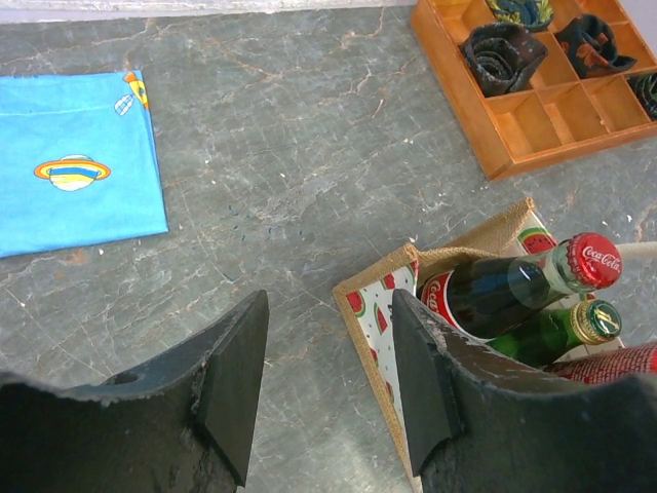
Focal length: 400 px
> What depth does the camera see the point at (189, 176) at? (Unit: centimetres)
about 40.5 cm
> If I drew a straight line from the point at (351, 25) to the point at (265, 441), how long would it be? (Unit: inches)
about 19.7 in
